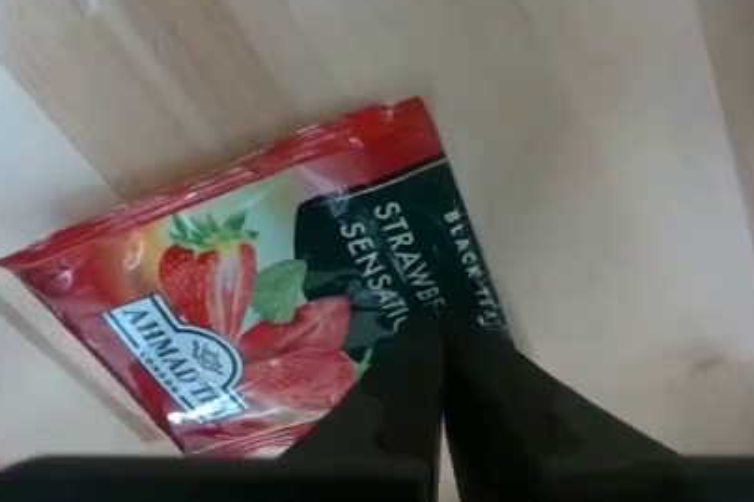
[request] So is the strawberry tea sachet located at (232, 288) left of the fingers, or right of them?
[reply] Left.
